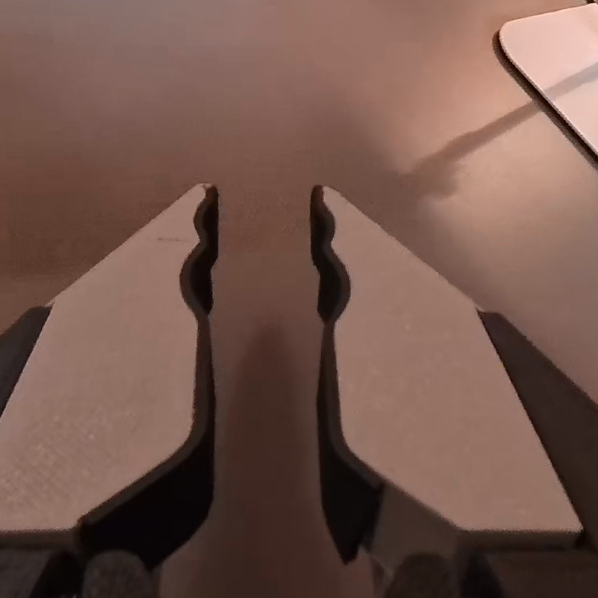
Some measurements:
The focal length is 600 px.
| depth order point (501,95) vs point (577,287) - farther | point (501,95) |
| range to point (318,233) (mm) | 127 |
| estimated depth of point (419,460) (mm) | 74 |
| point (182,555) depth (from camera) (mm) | 158 |
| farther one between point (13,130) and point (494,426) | point (13,130) |
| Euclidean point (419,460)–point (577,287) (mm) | 222 |
